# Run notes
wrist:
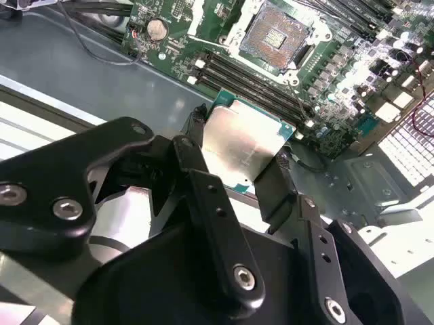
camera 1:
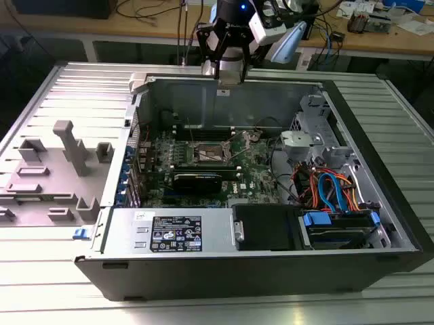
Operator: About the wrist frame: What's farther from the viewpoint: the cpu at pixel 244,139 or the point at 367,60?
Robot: The point at 367,60
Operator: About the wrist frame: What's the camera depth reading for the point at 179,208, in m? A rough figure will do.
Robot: About 0.09 m
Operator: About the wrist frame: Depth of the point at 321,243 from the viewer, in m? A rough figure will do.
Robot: About 0.09 m
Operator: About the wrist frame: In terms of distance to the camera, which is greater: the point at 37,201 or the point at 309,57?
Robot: The point at 309,57
